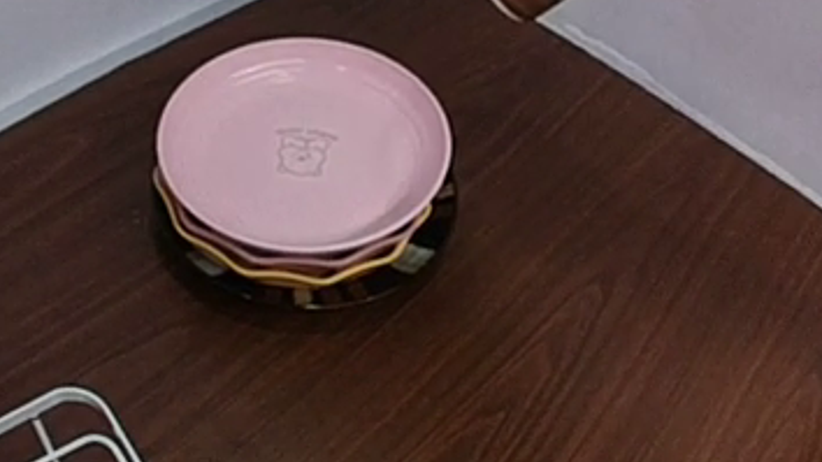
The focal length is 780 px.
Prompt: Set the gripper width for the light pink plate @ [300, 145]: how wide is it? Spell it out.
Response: twenty centimetres

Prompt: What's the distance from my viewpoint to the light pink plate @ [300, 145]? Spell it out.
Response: fifty-four centimetres

